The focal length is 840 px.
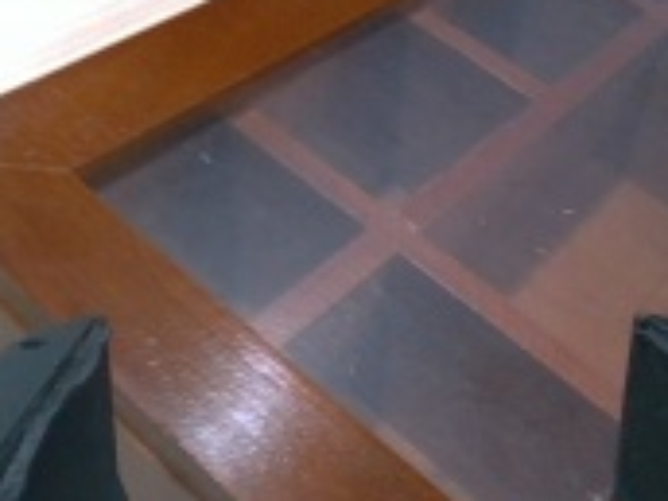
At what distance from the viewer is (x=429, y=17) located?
21.4 cm

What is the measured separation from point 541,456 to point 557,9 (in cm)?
13.7

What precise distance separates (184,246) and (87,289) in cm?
2.2

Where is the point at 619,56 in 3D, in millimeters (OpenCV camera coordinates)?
(73, -49, 225)

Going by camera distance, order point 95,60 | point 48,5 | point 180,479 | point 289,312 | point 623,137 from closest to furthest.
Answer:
point 180,479 → point 289,312 → point 95,60 → point 623,137 → point 48,5

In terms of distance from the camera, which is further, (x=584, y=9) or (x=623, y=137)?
(x=584, y=9)

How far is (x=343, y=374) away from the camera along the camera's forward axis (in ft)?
0.46

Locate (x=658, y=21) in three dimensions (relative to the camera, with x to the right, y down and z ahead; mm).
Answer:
(88, -62, 240)

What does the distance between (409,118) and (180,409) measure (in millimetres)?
93

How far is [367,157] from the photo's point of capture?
17.6 cm

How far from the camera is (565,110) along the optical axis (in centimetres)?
20.4

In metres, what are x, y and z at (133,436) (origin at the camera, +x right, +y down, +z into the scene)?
(-0.031, 0.029, 0.125)

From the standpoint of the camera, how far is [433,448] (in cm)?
13.3

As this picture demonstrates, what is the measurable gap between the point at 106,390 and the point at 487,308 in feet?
0.28

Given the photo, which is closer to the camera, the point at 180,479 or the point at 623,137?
the point at 180,479

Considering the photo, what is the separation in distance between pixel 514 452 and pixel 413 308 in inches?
1.22

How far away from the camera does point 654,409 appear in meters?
0.09

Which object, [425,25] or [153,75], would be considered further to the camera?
[425,25]

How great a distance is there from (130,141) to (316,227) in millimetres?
38

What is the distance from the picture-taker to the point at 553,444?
0.459 ft

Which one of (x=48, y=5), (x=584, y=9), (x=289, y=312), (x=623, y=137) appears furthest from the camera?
(x=48, y=5)

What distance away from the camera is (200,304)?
0.436ft

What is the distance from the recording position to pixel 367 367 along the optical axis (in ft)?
0.46
